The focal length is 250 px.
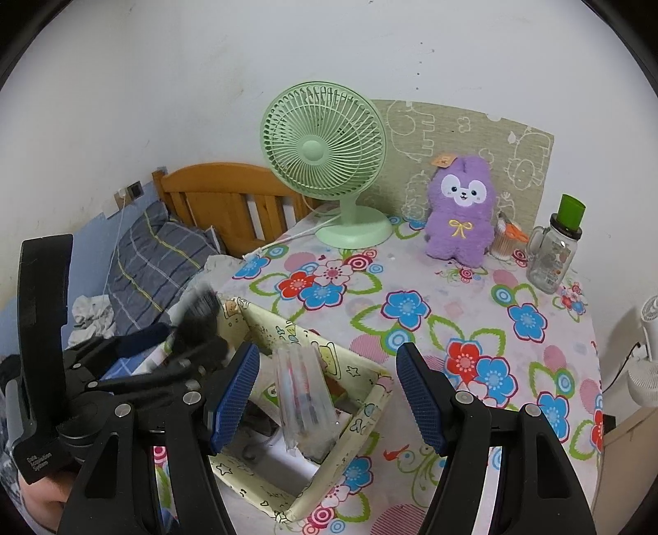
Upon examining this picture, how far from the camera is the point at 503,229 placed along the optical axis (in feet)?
1.342

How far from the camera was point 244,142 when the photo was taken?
687 mm

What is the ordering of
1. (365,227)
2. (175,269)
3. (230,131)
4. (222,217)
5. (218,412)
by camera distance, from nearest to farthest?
(218,412)
(365,227)
(230,131)
(175,269)
(222,217)

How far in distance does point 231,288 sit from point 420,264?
0.357 m

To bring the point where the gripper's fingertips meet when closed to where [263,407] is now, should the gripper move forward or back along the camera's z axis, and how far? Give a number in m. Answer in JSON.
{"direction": "forward", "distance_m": 0.073}

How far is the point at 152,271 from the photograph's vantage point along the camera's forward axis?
31.89 inches

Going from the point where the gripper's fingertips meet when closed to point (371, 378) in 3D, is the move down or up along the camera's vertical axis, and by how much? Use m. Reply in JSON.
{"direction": "down", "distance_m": 0.051}

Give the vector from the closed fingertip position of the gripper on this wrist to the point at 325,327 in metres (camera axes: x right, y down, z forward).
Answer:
(-0.003, 0.030, 0.237)

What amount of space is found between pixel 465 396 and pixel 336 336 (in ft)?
0.936

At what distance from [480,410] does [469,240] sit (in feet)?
1.378

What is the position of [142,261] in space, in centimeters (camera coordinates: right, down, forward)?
(-76.0, -8.4, 84.1)

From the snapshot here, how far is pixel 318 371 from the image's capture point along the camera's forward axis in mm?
206

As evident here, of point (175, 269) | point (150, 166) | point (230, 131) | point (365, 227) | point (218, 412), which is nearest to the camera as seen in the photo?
point (218, 412)

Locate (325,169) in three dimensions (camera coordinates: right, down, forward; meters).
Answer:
(-0.001, -0.178, 0.376)

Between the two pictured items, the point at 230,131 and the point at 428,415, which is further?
the point at 230,131

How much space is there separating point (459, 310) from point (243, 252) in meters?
0.859

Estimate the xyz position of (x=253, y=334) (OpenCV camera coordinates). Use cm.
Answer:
(-9.0, 6.5, 30.1)

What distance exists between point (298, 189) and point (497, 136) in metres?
0.426

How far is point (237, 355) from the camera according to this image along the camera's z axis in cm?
10.3

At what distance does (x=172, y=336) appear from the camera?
0.191 meters

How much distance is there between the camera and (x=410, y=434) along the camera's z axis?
0.767ft

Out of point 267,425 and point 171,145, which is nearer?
point 267,425

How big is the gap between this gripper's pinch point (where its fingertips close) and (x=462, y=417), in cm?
7.8

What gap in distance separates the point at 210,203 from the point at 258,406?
0.917 meters

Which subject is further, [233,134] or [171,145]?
[171,145]

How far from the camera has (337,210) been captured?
0.591 metres

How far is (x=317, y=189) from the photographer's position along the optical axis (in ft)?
1.384
